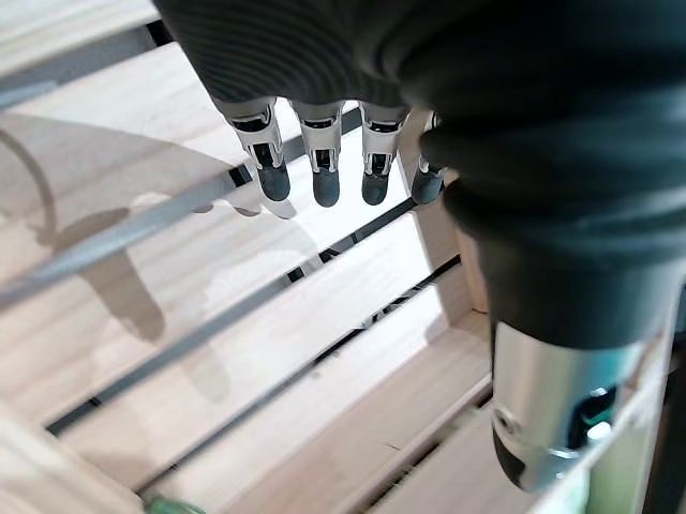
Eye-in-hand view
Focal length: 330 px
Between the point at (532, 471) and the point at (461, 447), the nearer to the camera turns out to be the point at (532, 471).
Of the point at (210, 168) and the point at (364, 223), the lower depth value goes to the point at (210, 168).
